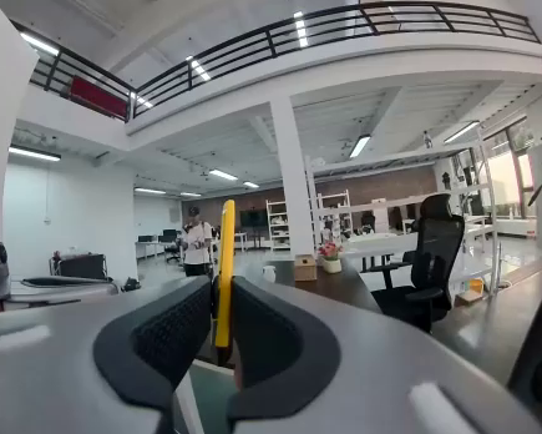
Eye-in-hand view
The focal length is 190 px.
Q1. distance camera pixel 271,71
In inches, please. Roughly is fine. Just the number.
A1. 62

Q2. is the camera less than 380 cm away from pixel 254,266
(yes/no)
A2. Yes.

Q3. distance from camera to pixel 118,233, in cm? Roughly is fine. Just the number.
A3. 313

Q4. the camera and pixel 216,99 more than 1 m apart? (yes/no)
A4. Yes.

